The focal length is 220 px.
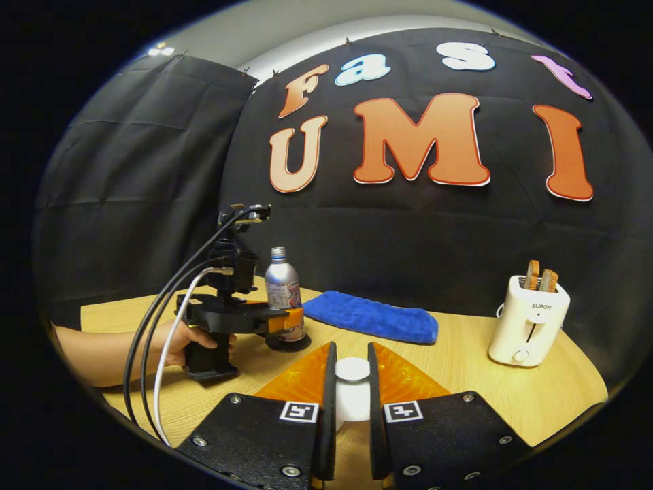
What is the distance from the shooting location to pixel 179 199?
0.845m

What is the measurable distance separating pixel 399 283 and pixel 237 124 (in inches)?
50.65

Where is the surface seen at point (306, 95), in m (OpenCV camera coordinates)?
(-0.109, -0.722, 0.724)

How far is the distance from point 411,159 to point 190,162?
1.000m

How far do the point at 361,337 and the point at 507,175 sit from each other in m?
0.521

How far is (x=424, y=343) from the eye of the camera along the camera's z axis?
37.4 centimetres

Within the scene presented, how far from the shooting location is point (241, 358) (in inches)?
12.81

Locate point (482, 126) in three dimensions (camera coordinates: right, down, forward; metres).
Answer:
(0.353, -0.323, 0.340)

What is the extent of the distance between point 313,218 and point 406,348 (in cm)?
50.8

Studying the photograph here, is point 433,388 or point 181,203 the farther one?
point 181,203

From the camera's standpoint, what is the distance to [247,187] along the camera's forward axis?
36.23 inches

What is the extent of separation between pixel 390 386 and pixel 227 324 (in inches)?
7.79

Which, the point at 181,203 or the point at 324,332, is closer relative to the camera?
the point at 324,332

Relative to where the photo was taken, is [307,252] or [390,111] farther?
[307,252]

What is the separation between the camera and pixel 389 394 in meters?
0.079

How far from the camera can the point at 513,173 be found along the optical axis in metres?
0.321

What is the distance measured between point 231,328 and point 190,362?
0.375 feet

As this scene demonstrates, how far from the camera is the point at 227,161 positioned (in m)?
1.030

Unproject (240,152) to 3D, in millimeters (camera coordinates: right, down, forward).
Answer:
(-455, -536, 974)

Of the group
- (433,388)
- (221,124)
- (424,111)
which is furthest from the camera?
(221,124)

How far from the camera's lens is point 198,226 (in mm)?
935

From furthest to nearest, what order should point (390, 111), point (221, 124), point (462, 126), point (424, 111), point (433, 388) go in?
point (221, 124) > point (390, 111) > point (424, 111) > point (462, 126) > point (433, 388)

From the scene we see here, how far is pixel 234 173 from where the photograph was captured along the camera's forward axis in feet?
3.244
